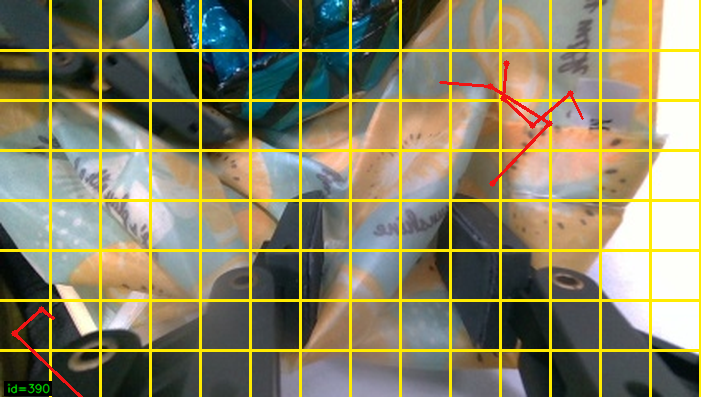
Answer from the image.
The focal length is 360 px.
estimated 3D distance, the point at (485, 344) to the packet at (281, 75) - 10.5 cm.
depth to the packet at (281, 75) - 12.7 cm.
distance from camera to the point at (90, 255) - 11.2 cm.
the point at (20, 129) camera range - 10.8 cm.
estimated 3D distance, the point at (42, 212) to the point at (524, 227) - 14.2 cm.
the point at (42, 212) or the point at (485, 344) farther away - The point at (42, 212).
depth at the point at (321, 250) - 9.1 cm.
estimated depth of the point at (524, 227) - 8.5 cm.
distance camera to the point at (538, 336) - 6.5 cm.
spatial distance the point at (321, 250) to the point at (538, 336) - 5.0 cm.
